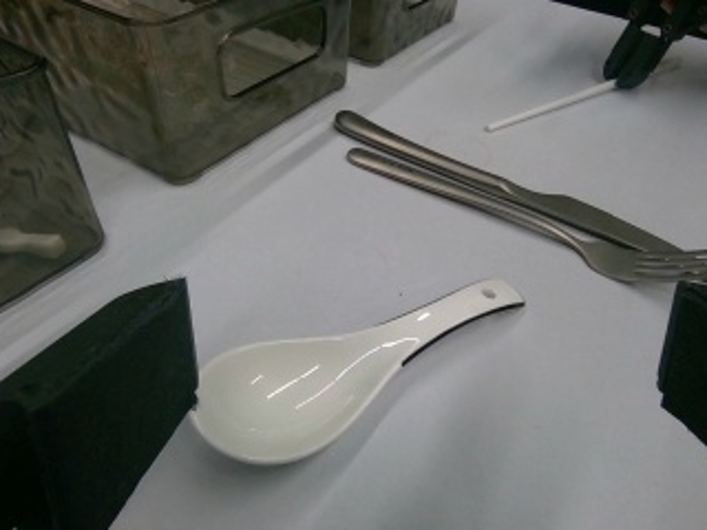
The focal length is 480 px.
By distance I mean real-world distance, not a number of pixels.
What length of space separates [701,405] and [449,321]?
0.371 ft

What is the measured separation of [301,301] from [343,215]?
0.186 ft

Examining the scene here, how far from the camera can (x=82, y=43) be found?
0.212m

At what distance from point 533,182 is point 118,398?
248 mm

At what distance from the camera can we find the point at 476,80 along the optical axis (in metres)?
0.350

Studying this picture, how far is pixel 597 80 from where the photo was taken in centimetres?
36.8

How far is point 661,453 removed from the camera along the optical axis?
0.159 metres

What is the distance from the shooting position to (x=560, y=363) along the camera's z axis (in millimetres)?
183

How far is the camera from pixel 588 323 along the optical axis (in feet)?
0.648

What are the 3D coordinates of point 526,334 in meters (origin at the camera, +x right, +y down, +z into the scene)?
(0.071, 0.028, 0.191)

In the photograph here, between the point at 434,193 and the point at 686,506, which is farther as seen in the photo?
the point at 434,193

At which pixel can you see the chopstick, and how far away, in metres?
(551,104), 0.328 metres

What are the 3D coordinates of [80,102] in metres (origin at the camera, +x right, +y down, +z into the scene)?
(-0.133, -0.079, 0.242)

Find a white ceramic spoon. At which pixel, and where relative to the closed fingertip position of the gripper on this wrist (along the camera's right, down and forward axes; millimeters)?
(336, 374), offset (-23, 31, 59)

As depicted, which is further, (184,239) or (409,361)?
(184,239)

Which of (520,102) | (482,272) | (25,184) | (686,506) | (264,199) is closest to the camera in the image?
(686,506)

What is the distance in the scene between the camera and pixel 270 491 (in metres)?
0.146

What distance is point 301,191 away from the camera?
24.6 centimetres

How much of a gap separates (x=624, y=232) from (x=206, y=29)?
21.7 cm
